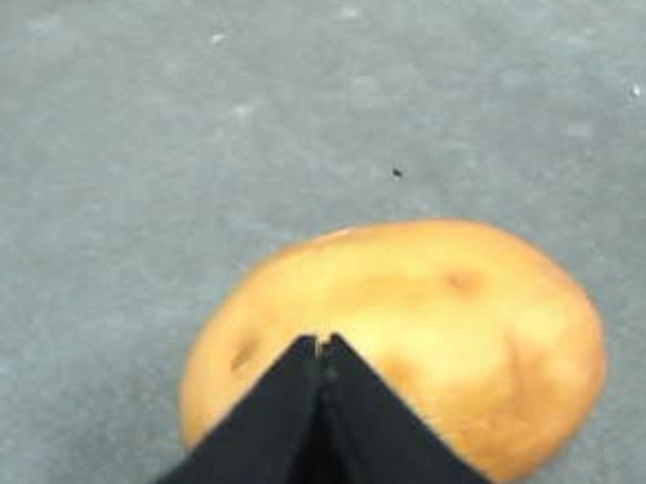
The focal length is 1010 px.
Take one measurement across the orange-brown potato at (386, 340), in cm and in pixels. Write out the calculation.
Actual span ≈ 8.5 cm
Opposite edges: (206, 320), (606, 365)
Span in the image = √((606 − 206)² + (365 − 320)²) = 403 px
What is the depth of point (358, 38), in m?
0.393
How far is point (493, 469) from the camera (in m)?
0.200
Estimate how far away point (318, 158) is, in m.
0.336
